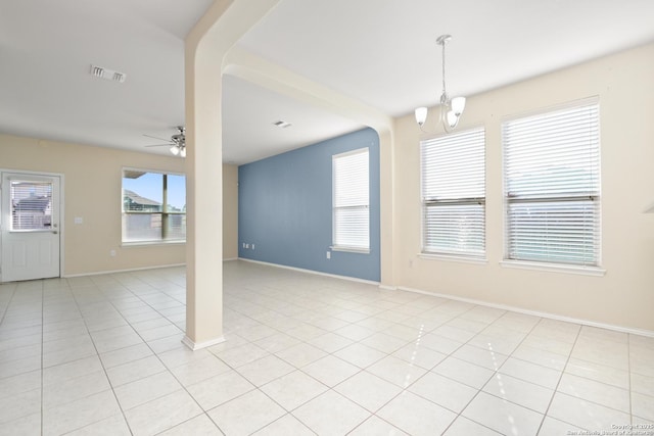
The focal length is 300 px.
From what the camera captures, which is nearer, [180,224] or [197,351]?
[197,351]

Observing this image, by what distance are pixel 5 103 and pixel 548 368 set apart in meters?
6.68

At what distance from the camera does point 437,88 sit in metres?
3.62

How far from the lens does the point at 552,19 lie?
7.82 ft

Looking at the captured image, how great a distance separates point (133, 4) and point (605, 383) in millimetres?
4292

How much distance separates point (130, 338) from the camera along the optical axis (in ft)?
9.38

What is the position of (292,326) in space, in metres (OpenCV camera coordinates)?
(-0.37, 1.16, 3.17)

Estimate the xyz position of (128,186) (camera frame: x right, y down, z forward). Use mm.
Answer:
(-4446, -709, 6609)

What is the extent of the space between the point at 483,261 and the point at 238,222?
652cm

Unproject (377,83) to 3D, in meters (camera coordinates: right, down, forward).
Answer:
(0.60, -1.60, 3.51)

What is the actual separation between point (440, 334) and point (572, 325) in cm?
146

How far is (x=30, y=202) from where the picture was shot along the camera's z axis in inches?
217

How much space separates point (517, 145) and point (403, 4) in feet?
7.56

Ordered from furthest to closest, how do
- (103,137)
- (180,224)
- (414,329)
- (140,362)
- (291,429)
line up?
(180,224) > (103,137) > (414,329) > (140,362) > (291,429)

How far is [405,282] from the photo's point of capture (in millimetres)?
4664

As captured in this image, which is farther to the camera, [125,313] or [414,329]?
[125,313]

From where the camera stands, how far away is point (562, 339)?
2750mm

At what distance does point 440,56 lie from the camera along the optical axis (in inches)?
115

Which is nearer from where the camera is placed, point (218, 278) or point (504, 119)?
point (218, 278)

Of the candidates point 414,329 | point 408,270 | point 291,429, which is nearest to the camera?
point 291,429

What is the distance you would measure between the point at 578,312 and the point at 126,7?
4.99 meters

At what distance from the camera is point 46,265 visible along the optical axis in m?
5.64

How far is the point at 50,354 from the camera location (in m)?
2.52
